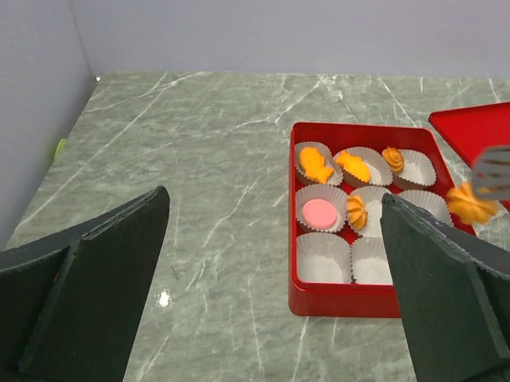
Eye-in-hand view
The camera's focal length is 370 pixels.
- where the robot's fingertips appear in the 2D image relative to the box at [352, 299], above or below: above
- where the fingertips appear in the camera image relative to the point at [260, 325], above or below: above
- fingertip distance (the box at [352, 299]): 25.2 centimeters
